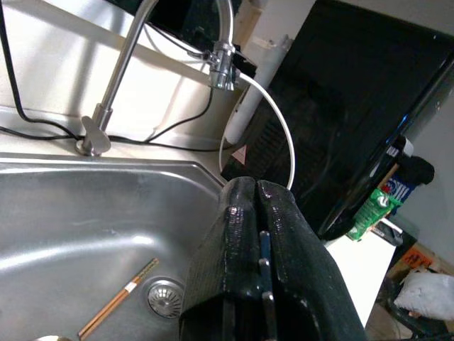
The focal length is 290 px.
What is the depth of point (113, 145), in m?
0.588
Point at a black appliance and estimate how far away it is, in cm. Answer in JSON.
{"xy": [402, 60], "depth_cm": 49.5}
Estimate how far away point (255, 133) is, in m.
0.676
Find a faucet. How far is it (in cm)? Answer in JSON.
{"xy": [95, 143], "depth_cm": 47.4}
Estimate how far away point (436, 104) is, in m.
0.549
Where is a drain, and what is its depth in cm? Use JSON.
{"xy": [166, 293], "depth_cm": 58.7}
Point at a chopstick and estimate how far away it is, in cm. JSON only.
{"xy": [135, 282], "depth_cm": 56.7}
